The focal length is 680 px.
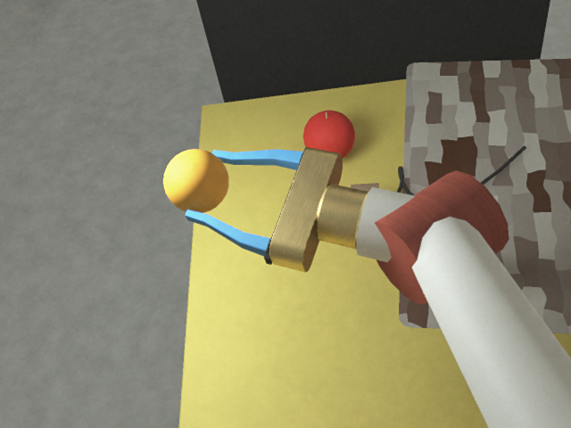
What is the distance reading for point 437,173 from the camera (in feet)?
3.345

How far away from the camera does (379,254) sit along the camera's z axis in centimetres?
64.5

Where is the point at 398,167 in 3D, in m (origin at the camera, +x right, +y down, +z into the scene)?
(0.173, -0.072, 1.039)

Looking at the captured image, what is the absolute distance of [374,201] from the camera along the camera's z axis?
64.1 cm

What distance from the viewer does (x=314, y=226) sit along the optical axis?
2.165ft

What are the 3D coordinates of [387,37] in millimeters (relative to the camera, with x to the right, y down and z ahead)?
(212, -366, 1407)

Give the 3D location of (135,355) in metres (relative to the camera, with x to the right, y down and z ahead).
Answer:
(-0.412, 0.388, 1.872)

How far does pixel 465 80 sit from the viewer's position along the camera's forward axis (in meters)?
1.145

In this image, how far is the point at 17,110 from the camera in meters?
2.664

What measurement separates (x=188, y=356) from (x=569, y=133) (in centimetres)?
65.8

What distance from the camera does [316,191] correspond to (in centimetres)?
67.1

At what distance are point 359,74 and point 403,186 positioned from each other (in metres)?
0.540

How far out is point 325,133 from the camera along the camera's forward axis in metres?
1.013

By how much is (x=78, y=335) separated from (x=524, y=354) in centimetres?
169.8

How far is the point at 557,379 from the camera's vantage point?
408mm

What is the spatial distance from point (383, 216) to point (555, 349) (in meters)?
0.228

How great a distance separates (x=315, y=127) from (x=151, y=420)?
1048mm

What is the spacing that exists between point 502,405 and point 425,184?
62.0 cm
